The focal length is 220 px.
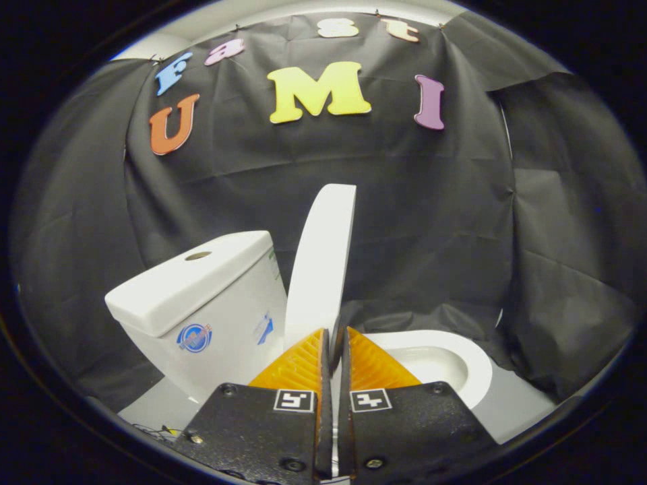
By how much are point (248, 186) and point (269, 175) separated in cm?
11.3

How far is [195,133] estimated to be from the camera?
2.577ft

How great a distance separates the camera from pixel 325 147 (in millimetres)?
802

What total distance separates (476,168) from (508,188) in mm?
197

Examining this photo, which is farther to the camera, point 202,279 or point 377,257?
point 377,257

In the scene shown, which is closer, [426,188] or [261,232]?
[261,232]

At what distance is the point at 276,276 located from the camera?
1.628 ft

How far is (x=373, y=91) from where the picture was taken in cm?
66.5

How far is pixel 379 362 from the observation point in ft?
0.312

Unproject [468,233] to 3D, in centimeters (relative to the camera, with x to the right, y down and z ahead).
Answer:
(69.0, -5.3, 86.8)

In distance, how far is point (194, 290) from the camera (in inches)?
8.36

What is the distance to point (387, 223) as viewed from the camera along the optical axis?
3.022ft

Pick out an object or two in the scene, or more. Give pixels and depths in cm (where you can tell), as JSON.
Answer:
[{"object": "cistern", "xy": [203, 296], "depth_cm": 22.6}, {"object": "round flush button", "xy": [198, 256], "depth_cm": 32.5}, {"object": "white toilet lid", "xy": [321, 263]}, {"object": "pale floor", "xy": [520, 410]}]

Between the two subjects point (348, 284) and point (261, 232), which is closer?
point (261, 232)

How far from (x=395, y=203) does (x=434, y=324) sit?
81.7cm

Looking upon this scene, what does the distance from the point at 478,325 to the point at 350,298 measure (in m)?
0.785

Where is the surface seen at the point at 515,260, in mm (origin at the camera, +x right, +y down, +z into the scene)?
(965, 100, 764)

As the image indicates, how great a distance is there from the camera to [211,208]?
3.040ft
